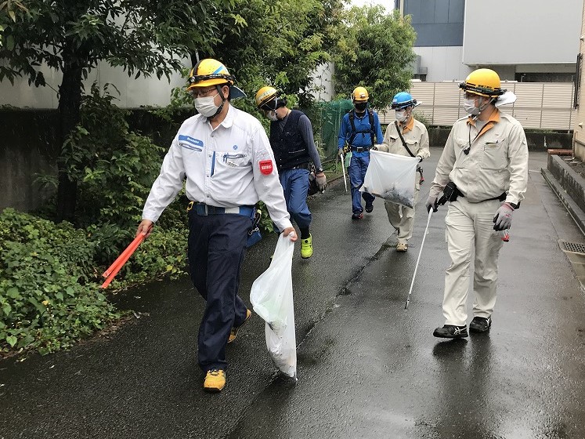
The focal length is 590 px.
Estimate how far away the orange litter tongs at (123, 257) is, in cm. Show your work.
Opposite edges: (142, 233), (101, 286)
Physical span: about 42.0 cm
Apparent span = sqrt((142 - 101)^2 + (286 - 233)^2) = 67 px
Distance = focal length * physical span / apparent span = 590 * 42.0 / 67 = 369.9 cm
